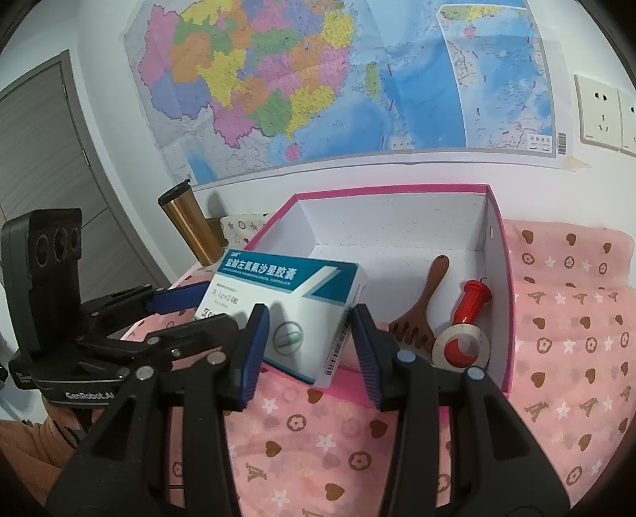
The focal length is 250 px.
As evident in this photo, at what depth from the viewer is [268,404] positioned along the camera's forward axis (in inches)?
9.15

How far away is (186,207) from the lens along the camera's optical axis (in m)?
0.469

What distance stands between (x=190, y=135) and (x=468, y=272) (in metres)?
0.628

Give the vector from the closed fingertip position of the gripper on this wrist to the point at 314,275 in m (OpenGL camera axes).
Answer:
(0.002, 0.023, -0.001)

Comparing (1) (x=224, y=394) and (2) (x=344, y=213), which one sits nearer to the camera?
(1) (x=224, y=394)

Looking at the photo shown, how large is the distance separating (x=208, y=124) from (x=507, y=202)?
563mm

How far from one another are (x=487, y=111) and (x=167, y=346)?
1.201 feet

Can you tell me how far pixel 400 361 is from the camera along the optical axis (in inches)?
2.85

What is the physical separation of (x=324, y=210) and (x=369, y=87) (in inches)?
7.81

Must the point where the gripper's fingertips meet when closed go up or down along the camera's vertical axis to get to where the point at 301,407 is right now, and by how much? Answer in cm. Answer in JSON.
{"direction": "down", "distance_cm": 13.1}

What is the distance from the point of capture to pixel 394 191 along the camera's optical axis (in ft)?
0.987

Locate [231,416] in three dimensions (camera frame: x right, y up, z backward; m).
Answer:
(-0.089, -0.194, -0.226)

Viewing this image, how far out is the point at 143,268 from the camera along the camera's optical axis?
1240 mm

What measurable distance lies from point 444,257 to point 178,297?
305 mm

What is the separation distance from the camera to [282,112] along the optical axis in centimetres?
34.9

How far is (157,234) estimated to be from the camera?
1.138m

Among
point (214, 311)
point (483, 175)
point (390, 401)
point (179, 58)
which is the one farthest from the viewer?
point (179, 58)

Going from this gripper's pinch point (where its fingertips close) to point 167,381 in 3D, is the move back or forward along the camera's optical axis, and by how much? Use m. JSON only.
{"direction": "back", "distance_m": 0.064}

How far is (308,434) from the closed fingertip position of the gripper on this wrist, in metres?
0.160

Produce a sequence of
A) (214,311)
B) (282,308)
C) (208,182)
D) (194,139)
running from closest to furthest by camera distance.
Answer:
1. (282,308)
2. (214,311)
3. (194,139)
4. (208,182)

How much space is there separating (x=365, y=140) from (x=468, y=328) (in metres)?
0.271

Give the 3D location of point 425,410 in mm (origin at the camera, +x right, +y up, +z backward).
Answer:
(32, -44, -51)

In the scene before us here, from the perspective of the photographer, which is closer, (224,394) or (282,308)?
(224,394)

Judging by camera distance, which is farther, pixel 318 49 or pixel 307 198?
pixel 307 198

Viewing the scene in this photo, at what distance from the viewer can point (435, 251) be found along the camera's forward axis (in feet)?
1.050

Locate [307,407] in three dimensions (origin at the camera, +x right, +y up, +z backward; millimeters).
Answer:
(-1, -166, -219)

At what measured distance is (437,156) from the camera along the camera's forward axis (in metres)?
0.272
